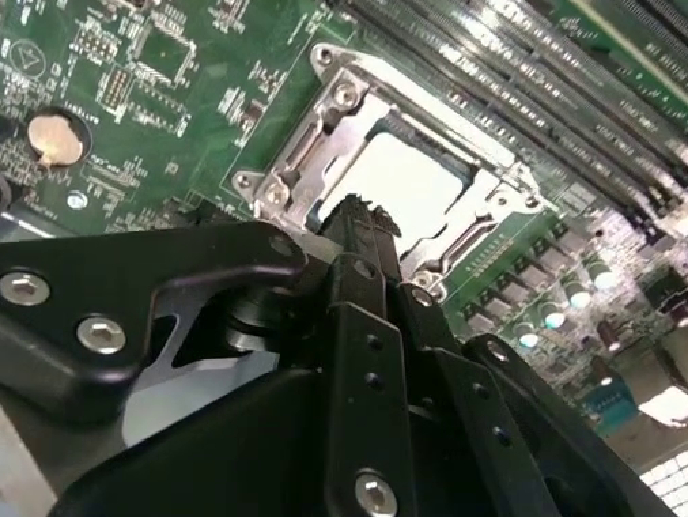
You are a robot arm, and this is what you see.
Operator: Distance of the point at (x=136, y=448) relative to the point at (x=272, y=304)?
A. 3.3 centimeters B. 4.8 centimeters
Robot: B. 4.8 centimeters
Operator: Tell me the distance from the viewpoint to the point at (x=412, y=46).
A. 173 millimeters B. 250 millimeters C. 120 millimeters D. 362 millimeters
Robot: A. 173 millimeters
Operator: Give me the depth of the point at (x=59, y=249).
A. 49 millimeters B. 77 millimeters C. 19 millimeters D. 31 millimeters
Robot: B. 77 millimeters
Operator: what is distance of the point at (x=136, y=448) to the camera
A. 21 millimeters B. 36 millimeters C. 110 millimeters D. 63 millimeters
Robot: D. 63 millimeters
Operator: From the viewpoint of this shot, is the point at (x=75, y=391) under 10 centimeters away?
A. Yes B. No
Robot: A. Yes
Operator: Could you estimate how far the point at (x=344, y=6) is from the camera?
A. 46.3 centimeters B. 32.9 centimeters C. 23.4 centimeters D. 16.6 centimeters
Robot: D. 16.6 centimeters
